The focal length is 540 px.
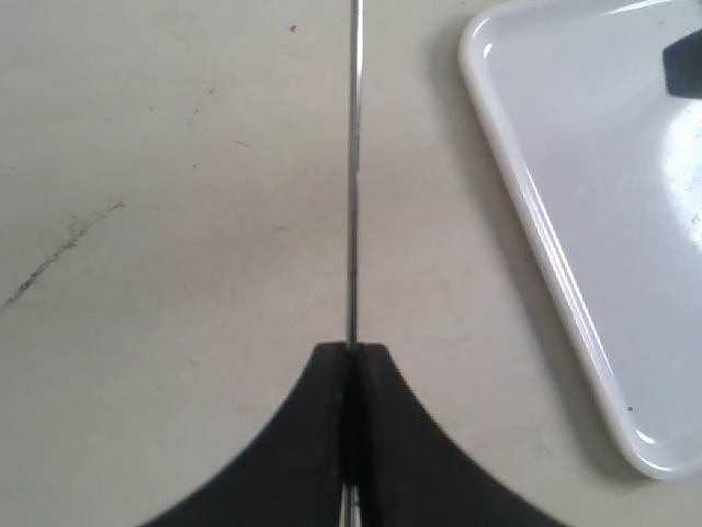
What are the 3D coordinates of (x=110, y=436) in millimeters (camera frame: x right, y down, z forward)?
(-100, 83, 229)

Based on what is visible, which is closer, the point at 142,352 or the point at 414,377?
the point at 142,352

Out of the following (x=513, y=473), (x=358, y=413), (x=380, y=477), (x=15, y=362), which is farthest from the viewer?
(x=513, y=473)

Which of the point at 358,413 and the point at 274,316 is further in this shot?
the point at 274,316

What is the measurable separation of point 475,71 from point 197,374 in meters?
0.207

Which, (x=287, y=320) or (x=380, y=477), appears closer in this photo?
(x=380, y=477)

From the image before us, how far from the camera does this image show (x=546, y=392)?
27.2cm

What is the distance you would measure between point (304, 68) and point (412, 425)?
0.227m

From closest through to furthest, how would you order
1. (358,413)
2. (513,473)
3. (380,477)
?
(380,477), (358,413), (513,473)

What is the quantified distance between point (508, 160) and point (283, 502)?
0.249 m

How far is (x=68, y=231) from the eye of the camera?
0.239 m

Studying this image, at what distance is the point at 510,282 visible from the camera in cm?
27.8

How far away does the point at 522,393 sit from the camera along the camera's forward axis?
269mm

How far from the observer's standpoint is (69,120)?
0.248 m

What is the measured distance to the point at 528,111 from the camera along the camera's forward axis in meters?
0.297

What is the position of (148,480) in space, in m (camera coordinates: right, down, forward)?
(-0.084, 0.101, 0.229)

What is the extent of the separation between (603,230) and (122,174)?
0.807 ft

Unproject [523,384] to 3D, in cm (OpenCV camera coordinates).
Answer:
(8.7, 7.3, 27.0)

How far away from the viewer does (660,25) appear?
325mm

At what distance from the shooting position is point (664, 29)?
325 mm

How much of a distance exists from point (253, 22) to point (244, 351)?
0.163m

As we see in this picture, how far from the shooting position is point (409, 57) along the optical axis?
0.289m
